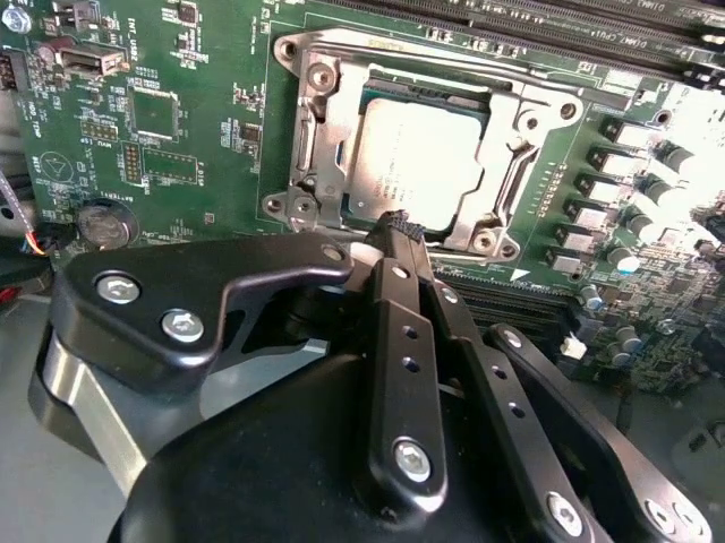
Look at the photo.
- The spot at 202,302: less than 6 cm from camera?
= no
- Camera-to-dull silver-grey square cpu near 415,158 range in cm? Just the number.
= 15.2
- How far are the spot at 699,156 and the dull silver-grey square cpu near 415,158 from each other in cm? Just the number.
= 9.4
